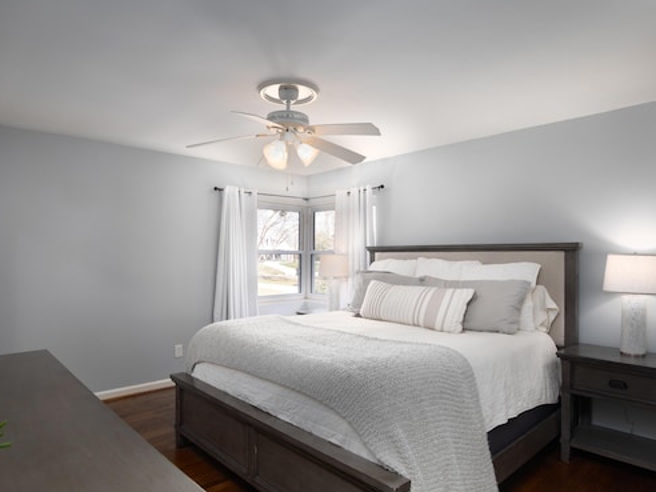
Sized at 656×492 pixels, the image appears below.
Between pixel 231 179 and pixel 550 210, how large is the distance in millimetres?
3078

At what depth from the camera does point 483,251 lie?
354 cm

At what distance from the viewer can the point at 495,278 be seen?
126 inches

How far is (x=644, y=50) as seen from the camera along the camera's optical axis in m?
2.21

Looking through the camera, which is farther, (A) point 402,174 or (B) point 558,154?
(A) point 402,174

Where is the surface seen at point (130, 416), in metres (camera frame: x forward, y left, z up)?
(3.45, 1.58, -1.36)

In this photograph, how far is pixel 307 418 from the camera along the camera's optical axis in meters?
2.04

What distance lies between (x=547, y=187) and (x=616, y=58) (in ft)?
3.92

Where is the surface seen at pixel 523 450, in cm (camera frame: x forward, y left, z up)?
(250, -112, -117)

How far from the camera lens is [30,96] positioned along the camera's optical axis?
281 centimetres

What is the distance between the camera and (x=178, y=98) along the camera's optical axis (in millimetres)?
2850

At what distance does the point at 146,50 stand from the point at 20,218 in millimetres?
2096

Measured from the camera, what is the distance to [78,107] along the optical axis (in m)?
3.00

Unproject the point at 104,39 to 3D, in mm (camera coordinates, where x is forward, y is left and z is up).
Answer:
(2105, 1063, 981)

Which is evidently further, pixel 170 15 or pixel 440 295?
pixel 440 295

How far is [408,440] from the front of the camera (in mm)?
1691

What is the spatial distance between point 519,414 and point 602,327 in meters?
1.09

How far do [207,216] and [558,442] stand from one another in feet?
11.8

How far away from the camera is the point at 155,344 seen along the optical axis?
13.6 ft

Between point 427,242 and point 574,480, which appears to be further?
point 427,242

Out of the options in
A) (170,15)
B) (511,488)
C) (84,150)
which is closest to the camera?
(170,15)

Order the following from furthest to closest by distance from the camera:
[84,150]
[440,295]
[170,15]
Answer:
[84,150] > [440,295] > [170,15]

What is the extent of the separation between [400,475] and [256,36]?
2.00 m
